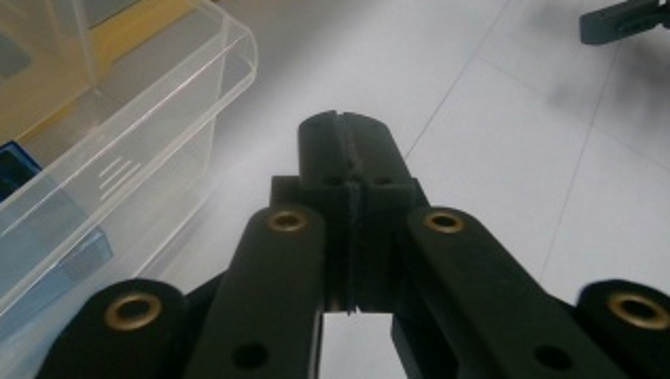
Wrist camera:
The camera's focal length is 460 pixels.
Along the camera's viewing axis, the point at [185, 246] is 20.1 cm out.
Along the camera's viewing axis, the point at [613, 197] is 29.0 cm out.
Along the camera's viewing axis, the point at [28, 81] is 19.3 cm out.
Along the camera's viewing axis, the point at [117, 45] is 22.7 cm out.
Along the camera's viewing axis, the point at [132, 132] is 11.9 cm out.
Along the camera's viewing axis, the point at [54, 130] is 21.2 cm out.
